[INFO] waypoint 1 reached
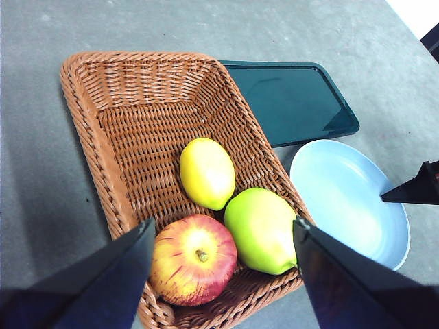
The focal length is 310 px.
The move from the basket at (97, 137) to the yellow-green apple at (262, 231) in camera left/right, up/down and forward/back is 6 inches to the right, 3 inches down and 0 inches back.
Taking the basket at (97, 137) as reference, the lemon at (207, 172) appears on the right side in the photo.
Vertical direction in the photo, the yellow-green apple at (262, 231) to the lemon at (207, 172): up.
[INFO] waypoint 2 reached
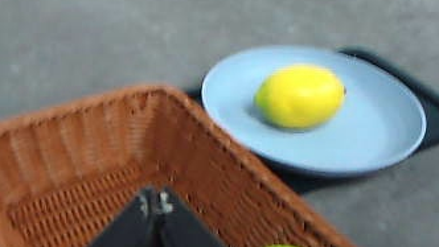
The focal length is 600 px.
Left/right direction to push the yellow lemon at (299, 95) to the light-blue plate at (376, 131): right.
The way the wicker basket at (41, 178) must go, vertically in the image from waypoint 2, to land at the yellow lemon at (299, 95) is up.
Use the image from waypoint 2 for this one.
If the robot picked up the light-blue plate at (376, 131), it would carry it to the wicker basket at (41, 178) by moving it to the left in the frame.
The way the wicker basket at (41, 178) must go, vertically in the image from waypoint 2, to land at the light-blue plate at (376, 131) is up.
